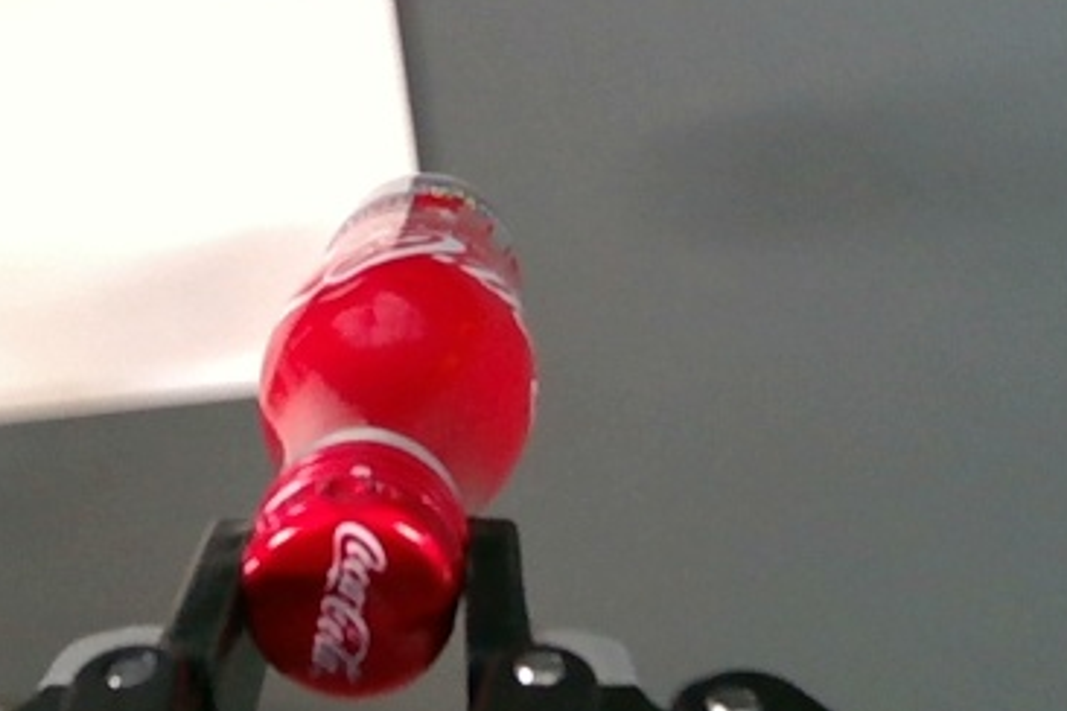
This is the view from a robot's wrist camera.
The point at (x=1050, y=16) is zero inches above the work surface.
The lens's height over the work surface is nineteen inches.
